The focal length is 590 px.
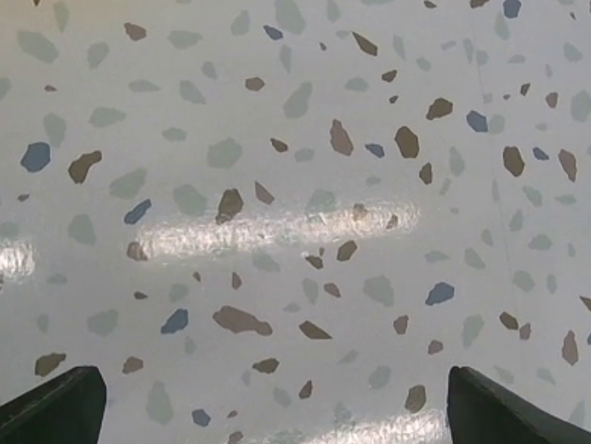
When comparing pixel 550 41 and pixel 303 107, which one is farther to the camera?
pixel 550 41

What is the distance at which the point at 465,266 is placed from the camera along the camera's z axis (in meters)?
0.340

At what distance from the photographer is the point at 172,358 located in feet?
0.947

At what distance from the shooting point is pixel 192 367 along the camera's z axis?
290mm

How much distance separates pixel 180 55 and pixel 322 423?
20.5 centimetres

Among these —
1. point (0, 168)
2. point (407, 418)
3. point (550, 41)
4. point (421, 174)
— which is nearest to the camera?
point (0, 168)

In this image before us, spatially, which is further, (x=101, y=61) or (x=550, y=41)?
(x=550, y=41)

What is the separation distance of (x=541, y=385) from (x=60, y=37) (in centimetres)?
32.5

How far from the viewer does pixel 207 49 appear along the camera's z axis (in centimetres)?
32.1

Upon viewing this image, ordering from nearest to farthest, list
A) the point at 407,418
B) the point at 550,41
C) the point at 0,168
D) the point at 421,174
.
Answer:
the point at 0,168 < the point at 407,418 < the point at 421,174 < the point at 550,41

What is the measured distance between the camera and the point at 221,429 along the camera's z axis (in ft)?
0.946

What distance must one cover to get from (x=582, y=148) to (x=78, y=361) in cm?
32.3

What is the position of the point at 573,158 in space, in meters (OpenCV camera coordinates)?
(0.175, -0.039, 0.374)

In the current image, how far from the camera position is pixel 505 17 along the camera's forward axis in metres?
0.377

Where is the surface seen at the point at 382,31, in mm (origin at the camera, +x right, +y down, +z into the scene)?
(50, -109, 351)

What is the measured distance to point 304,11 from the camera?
34.0 centimetres

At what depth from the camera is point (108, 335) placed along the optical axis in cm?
28.3

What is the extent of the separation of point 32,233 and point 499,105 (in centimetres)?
27.2

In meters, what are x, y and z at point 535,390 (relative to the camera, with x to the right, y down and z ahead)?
(0.142, 0.099, 0.339)

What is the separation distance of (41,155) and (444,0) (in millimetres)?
246

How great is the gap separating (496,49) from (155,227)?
0.232 metres

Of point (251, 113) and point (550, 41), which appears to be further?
point (550, 41)

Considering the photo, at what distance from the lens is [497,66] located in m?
0.369
